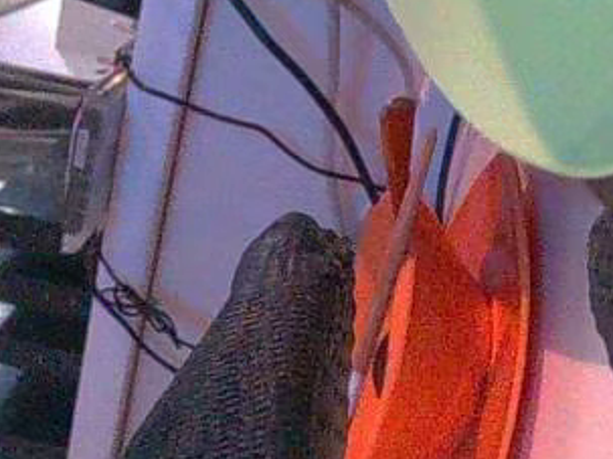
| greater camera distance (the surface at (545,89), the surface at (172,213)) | the surface at (172,213) |
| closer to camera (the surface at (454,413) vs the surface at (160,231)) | the surface at (454,413) |
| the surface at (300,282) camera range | 8.6cm |
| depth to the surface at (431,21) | 30.8cm |
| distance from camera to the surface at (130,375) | 69.4cm |
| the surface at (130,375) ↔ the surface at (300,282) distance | 63.4cm |
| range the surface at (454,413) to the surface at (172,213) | 32.1cm |
